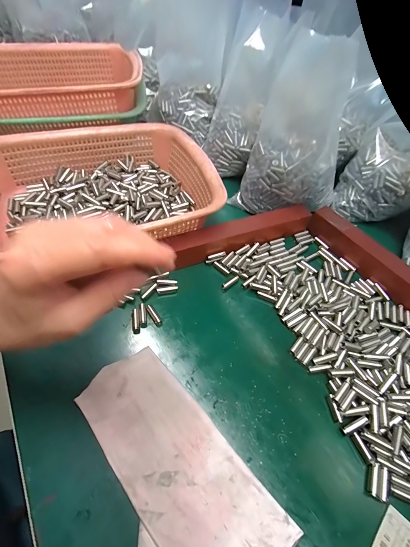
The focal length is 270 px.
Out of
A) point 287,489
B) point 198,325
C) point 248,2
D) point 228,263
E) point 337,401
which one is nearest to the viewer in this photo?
point 287,489

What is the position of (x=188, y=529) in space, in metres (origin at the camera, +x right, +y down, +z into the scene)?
(-0.012, 0.192, 0.204)

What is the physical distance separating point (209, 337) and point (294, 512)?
0.526ft

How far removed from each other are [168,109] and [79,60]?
213 millimetres

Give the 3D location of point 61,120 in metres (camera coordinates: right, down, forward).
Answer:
(-0.206, -0.219, 0.389)

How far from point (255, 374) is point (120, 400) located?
5.26 inches

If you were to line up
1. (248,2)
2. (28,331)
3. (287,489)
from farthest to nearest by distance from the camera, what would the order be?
(248,2), (287,489), (28,331)

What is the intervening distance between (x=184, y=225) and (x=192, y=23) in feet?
1.116

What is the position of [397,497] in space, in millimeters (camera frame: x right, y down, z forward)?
(159, 186, 225)

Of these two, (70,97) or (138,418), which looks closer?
(138,418)

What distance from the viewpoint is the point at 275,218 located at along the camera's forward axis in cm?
36.7

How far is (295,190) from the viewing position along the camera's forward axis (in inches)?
14.49

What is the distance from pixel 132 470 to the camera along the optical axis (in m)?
0.222

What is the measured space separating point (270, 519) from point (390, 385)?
164 millimetres

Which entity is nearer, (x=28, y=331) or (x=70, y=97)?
(x=28, y=331)

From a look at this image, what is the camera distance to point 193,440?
23.8cm

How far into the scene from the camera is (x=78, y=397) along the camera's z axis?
0.250 meters

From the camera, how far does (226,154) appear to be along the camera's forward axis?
434 millimetres

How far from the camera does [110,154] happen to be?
0.423 meters

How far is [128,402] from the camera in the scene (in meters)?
0.251

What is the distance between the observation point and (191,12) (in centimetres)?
41.8

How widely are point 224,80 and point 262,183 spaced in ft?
0.609

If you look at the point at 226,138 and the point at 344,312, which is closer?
the point at 344,312
